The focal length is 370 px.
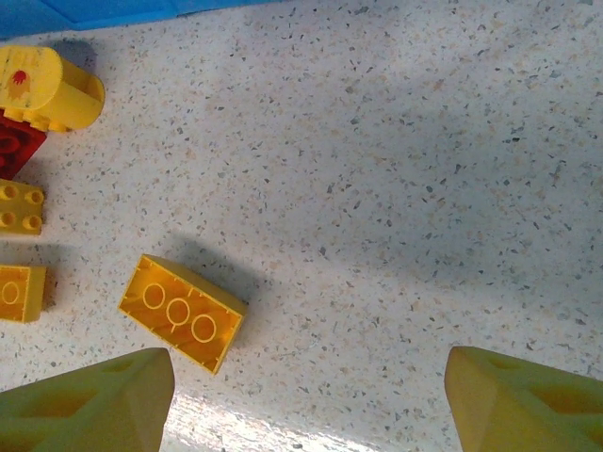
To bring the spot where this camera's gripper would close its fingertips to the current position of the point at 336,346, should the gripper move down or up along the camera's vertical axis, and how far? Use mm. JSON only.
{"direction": "down", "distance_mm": 21}

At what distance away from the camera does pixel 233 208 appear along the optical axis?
7.92 inches

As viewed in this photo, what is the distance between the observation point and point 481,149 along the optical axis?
170 mm

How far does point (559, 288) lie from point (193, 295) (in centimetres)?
16.5

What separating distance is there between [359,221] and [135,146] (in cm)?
14.5

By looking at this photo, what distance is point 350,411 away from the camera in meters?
0.173

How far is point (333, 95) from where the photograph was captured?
193 mm

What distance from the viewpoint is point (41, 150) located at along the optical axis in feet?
0.804

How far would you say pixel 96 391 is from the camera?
69 mm

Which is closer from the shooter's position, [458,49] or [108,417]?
[108,417]

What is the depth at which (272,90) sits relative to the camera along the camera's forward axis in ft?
0.664

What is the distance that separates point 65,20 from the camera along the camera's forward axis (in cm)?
20.5

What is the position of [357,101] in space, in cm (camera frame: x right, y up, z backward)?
(2.8, 6.6, -18.9)

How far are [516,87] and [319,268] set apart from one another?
0.411ft

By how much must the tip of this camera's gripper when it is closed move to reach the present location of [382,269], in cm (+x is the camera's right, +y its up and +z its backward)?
(3.7, 1.6, -8.3)

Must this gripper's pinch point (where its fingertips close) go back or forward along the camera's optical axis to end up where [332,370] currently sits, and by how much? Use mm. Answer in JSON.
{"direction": "forward", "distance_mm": 84}

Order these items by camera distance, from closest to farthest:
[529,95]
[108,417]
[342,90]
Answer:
1. [108,417]
2. [529,95]
3. [342,90]

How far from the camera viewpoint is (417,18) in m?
0.185

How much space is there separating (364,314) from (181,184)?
12.5 cm

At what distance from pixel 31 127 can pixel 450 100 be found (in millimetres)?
253

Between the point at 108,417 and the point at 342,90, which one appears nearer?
the point at 108,417

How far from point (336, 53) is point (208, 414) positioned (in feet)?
0.663

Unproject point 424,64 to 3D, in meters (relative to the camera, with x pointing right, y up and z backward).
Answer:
(0.060, 0.082, -0.181)

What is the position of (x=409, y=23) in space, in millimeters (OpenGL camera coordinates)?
(54, 105, -186)

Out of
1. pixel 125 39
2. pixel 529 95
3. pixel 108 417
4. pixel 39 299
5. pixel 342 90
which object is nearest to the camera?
pixel 108 417

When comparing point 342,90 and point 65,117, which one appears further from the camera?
point 65,117

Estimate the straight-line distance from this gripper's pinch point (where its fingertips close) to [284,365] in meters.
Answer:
0.097
